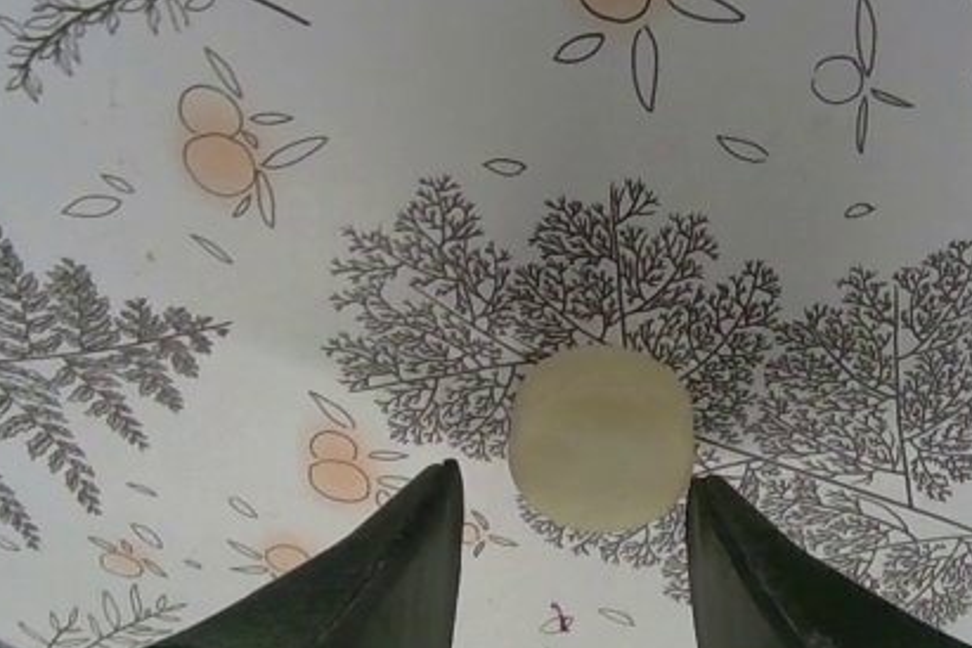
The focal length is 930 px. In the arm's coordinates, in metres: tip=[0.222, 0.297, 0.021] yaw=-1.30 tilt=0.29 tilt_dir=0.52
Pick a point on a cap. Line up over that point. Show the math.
Cap: at (604, 441)
Going straight down, the gripper lands at: (573, 487)
Offset right in the picture ≈ 0.004 m
Offset up in the picture ≈ 0.012 m
Picture right, in the arm's axes = (cos(yaw), sin(yaw)) = (cos(-1.30), sin(-1.30)) = (0.267, -0.964)
Picture up, in the arm's axes = (-sin(yaw), cos(yaw)) = (0.964, 0.267)
Move = offset right × picture right + offset up × picture up = 0.004 × (0.267, -0.964) + 0.012 × (0.964, 0.267) = (0.013, -0.001) m
New position = tip + move = (0.222, 0.297) + (0.013, -0.001) = (0.235, 0.296) m
Length of the move = √(0.013² + (-0.001)²) = 0.013 m
Lined up already (within 0.02 m)? 0.013 < 0.02, so yes
